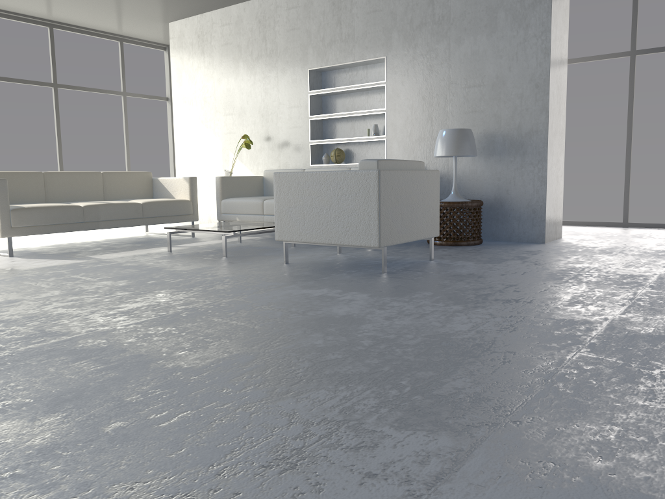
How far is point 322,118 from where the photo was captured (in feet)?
19.3

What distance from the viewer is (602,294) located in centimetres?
264

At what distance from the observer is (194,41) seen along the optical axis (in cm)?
690

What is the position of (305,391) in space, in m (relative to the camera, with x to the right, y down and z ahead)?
(-0.07, 0.37, 1.49)

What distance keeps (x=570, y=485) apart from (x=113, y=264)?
3454 mm

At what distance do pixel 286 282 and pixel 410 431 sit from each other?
1.88m

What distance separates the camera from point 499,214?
4.88m

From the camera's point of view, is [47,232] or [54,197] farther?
[54,197]

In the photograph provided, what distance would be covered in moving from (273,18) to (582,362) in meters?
5.41

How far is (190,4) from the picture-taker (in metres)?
6.42

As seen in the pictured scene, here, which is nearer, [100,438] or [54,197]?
[100,438]

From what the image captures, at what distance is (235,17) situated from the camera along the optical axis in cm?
645

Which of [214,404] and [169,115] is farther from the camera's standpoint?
[169,115]

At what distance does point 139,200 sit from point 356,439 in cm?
463

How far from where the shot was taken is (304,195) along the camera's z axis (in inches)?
139

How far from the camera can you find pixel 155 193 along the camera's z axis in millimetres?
5998

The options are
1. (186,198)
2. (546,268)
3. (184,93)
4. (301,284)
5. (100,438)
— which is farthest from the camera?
(184,93)

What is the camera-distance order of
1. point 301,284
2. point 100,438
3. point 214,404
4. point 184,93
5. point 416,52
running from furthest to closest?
point 184,93
point 416,52
point 301,284
point 214,404
point 100,438

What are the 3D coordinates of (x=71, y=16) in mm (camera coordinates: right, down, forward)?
(-3077, -2747, 6795)

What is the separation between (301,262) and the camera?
12.6 ft

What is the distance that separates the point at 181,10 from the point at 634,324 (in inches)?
241

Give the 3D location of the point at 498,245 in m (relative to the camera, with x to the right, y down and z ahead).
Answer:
(1.31, -0.03, 4.56)

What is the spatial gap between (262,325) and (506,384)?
985 mm
